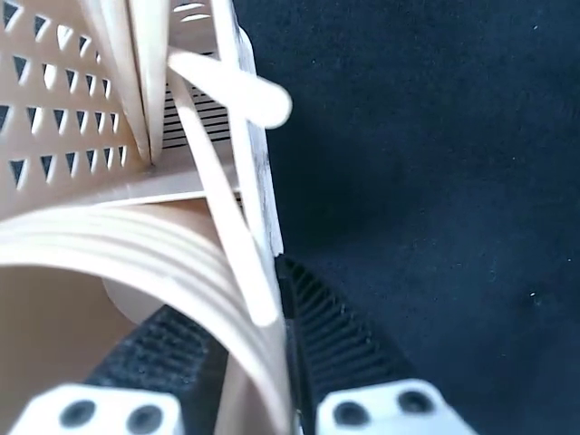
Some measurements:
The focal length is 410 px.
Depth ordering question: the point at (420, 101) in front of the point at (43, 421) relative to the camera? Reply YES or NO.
NO
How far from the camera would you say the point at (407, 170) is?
The point at (407, 170) is at a depth of 22.7 cm.
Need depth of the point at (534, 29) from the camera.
The distance between the lens and the point at (534, 29) is 20.8 cm.
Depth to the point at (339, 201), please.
From the lens, the point at (339, 201) is about 23.3 cm away.
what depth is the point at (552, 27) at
The z-distance from the camera to the point at (552, 27) is 20.7 cm.
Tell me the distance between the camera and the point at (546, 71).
From the viewpoint of this photo, the point at (546, 71) is 21.3 cm away.
